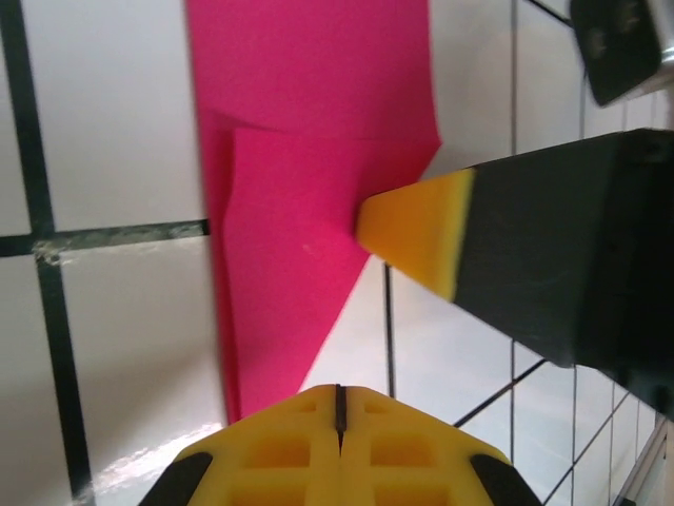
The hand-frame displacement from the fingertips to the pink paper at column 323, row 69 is 5 millimeters to the left, 67 millimeters up and 66 millimeters forward.
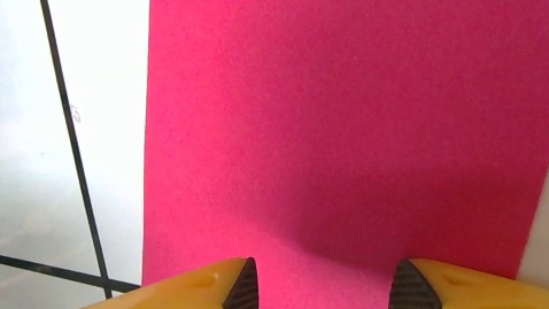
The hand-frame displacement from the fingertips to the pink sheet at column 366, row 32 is 6 millimeters to the right, 47 millimeters up and 15 millimeters forward.
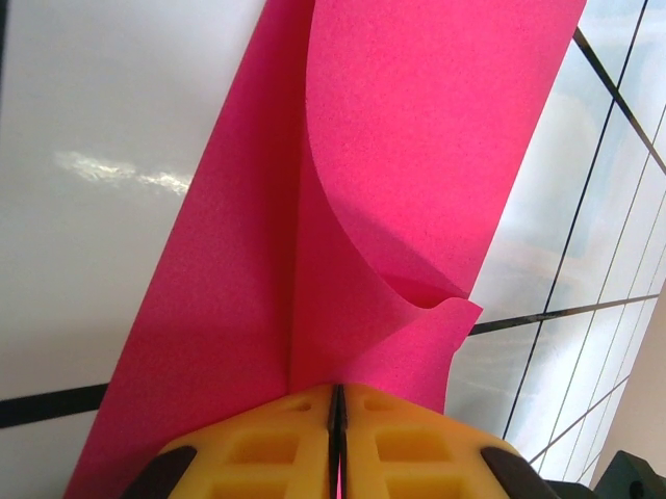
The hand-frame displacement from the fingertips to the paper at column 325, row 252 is 3 millimeters to the left, 37 millimeters up and 1 millimeter forward.
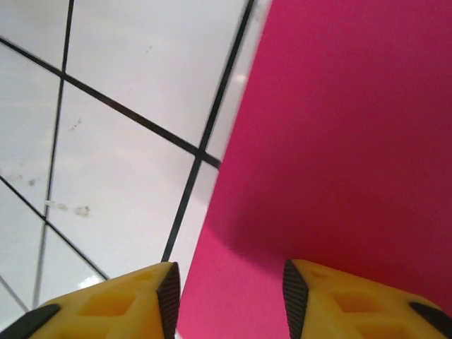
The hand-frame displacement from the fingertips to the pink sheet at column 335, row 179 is 33 millimeters to the right, 30 millimeters up and 11 millimeters forward.
